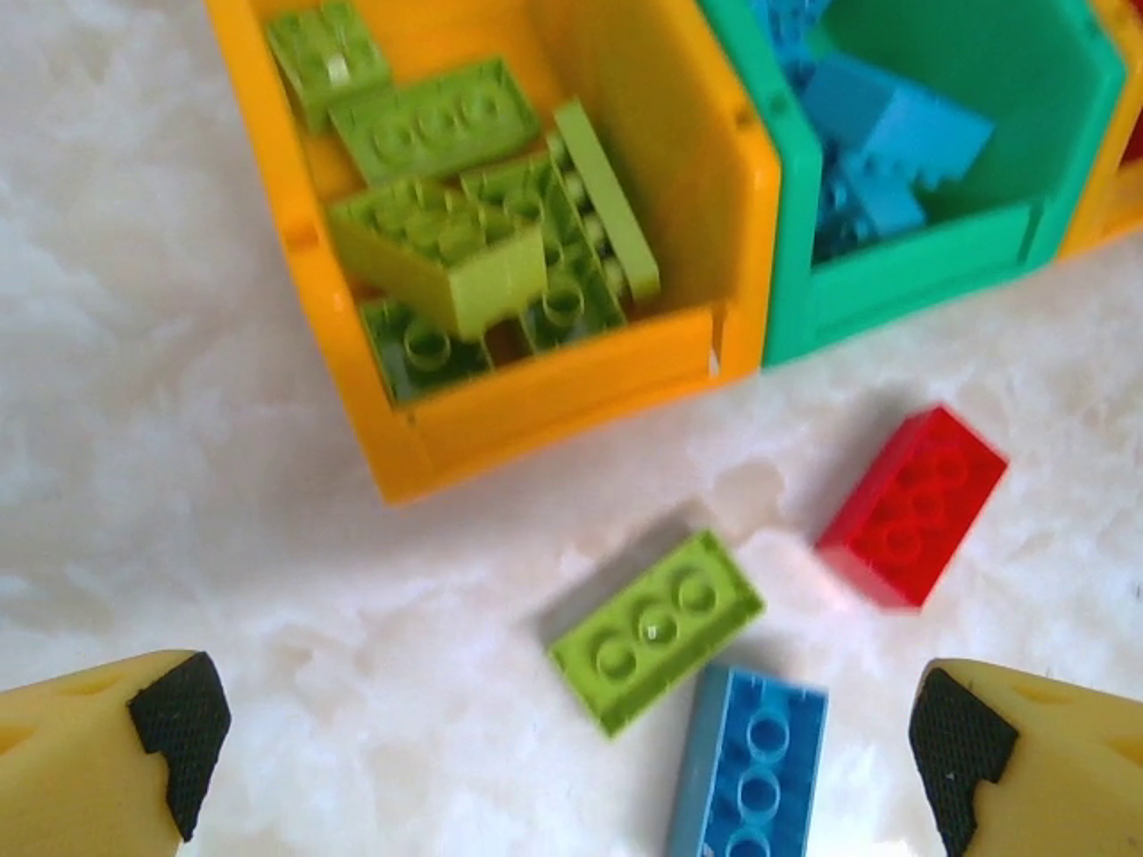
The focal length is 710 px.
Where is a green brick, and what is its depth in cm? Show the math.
Location: (668, 624)
Edges: (578, 694), (737, 570)
Span in pixels = √((737 − 578)² + (694 − 570)²) = 202 px
Actual span ≈ 6.3 cm
Depth = focal length × actual span / span in pixels = 710 × 6.3 / 202 = 22.1 cm
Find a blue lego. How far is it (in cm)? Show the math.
Location: (743, 802)
Edges: (684, 758), (814, 779)
Span in pixels = √((814 − 684)² + (779 − 758)²) = 132 px
Actual span ≈ 3.7 cm
Depth = focal length × actual span / span in pixels = 710 × 3.7 / 132 = 19.9 cm
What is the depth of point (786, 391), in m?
0.25
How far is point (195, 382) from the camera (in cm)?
21.7
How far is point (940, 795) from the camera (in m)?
0.09
